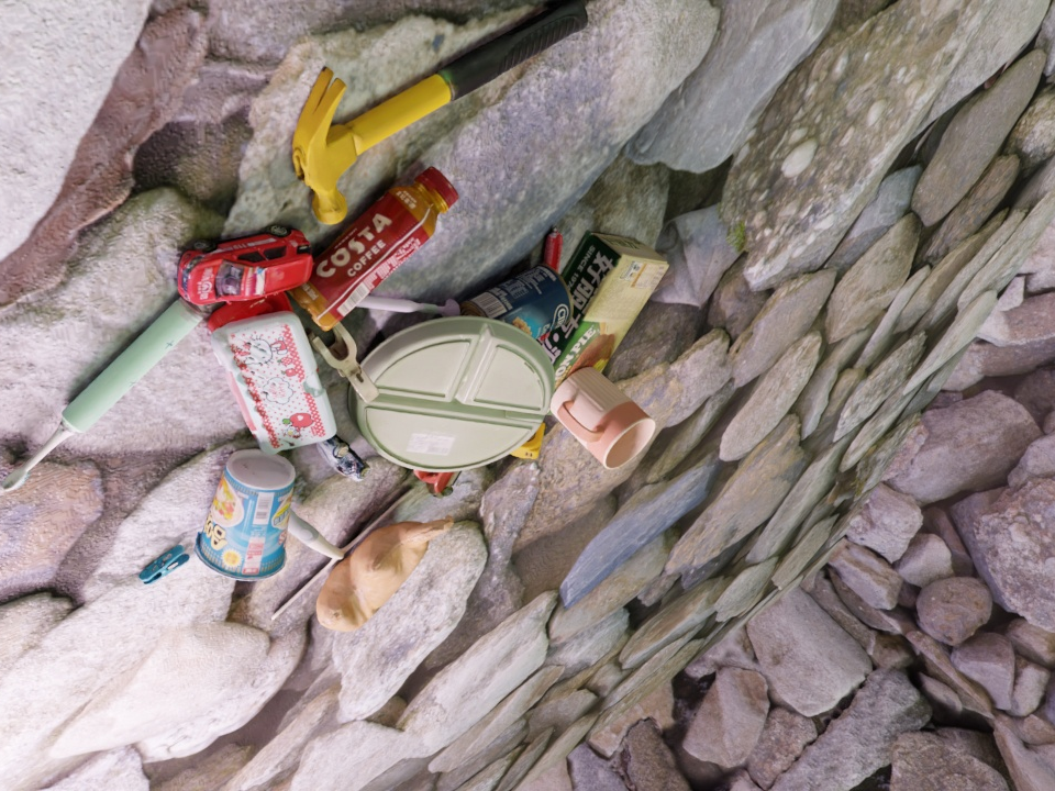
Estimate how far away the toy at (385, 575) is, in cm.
127.0
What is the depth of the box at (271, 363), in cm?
95.1
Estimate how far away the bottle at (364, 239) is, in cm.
91.8
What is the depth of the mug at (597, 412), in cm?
123.4
